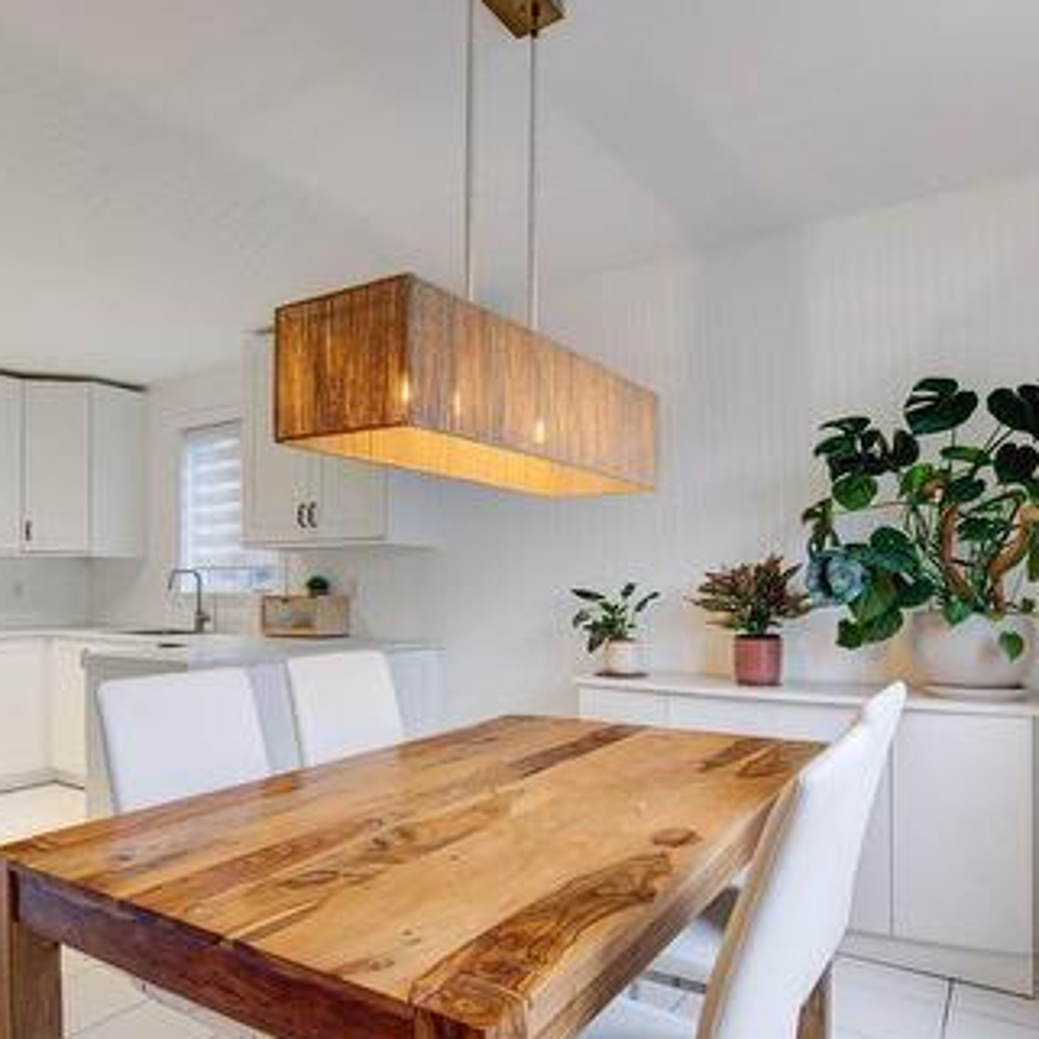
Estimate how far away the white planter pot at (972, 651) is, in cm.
242.8
